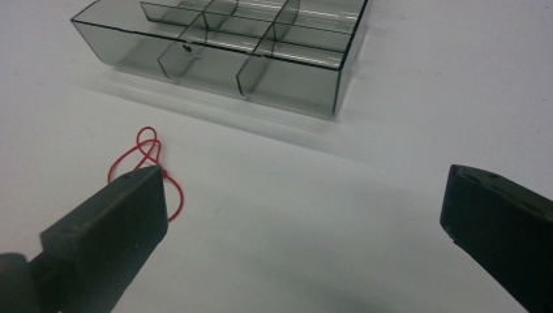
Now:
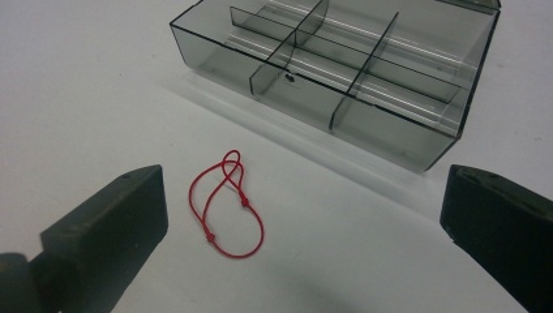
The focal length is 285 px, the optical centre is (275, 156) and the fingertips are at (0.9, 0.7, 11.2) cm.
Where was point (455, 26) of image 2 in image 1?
out of view
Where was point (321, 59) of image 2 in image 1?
[236, 37]
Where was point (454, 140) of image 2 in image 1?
[338, 72]
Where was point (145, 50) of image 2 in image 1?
[65, 57]
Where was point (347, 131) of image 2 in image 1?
[262, 95]
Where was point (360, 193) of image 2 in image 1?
[277, 147]
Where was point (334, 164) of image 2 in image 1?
[251, 127]
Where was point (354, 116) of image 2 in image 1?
[267, 81]
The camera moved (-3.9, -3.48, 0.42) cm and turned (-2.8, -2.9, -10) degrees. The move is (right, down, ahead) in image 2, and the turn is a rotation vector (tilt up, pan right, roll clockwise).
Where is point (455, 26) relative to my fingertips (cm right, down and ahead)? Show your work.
Same point in image 1: out of view, so can't triangulate
Estimated depth ≈ 21.4 cm
Right of the camera ≈ 13.7 cm
Down from the camera ≈ -9.8 cm
Offset = (right, down, depth) - fingertips = (13.7, -9.8, 21.4) - (0.9, 0.7, 11.2) = (12.8, -10.5, 10.2) cm
Between the fingers? no
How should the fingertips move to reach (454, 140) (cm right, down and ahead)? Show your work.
Same point in image 1: (338, 72)
Lens distortion: small
Corrected for the turn = (338, 72) rotated by (2.8, 2.9, 10) degrees = (370, 69)
Disparity in x = 370 - 454 = -84 px
Pixels from centre = 370 - 275 = 95 px
Depth = (focal length * move right - pixels from centre * move ahead) / disparity = (285 * (-3.9) - 95 * 0.42) / (-84) = (-1111.5 - 39.9) / (-84) = -1151.4 / (-84) = 13.7 cm
Right of the camera = (x - centre x) * depth / focal length = (454 - 275) * 13.7 / 285 = 8.6 cm
Down from the camera = (y - centre y) * depth / focal length = (140 - 156) * 13.7 / 285 = -0.8 cm
Offset = (right, down, depth) - fingertips = (8.6, -0.8, 13.7) - (0.9, 0.7, 11.2) = (7.7, -1.5, 2.5) cm
Between the fingers? no
